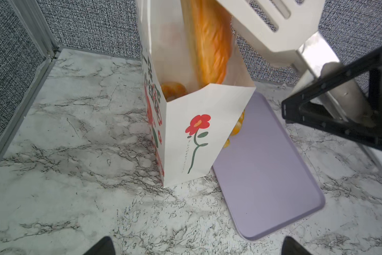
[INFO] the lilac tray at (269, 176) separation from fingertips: 0.414 m.
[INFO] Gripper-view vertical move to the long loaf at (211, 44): Up.
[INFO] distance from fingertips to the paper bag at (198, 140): 0.186 m.
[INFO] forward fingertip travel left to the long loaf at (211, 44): 0.136 m.
